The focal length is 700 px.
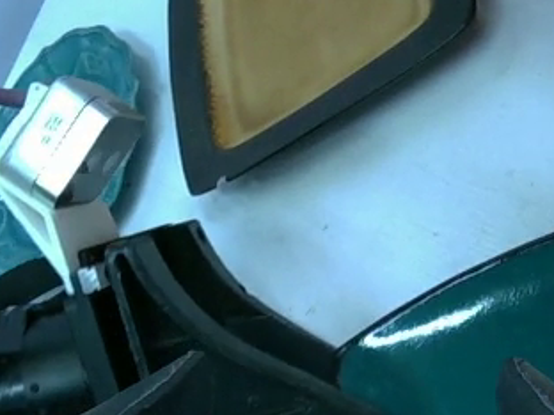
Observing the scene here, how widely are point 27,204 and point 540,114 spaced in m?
0.211

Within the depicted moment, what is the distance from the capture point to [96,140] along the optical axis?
0.839 ft

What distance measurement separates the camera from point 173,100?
45.3 centimetres

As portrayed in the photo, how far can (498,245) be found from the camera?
29.4 centimetres

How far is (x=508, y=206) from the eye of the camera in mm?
297

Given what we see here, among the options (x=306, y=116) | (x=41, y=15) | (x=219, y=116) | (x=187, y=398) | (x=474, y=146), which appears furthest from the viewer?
(x=41, y=15)

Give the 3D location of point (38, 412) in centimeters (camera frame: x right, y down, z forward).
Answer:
(-8.6, 7.4, 25.8)

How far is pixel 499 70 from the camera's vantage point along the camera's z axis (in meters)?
0.325

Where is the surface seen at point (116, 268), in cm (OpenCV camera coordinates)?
(-5.3, 2.1, 24.1)

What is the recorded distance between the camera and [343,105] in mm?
354

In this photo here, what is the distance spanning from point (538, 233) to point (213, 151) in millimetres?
199

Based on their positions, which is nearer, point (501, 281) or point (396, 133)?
point (501, 281)

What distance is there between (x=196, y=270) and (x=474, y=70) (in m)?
0.162

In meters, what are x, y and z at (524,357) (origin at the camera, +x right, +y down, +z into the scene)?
(0.095, 0.057, 0.255)

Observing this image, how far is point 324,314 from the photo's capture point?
0.347m

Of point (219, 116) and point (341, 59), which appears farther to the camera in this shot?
point (219, 116)

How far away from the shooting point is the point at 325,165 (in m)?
0.381

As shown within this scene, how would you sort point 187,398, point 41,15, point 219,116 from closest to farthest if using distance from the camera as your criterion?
point 187,398
point 219,116
point 41,15

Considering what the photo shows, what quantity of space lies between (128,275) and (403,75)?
168 mm

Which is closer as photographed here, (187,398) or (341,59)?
(187,398)

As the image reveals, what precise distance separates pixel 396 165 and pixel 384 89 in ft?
0.153

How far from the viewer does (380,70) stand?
348 millimetres

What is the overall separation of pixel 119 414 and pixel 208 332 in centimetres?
13.5
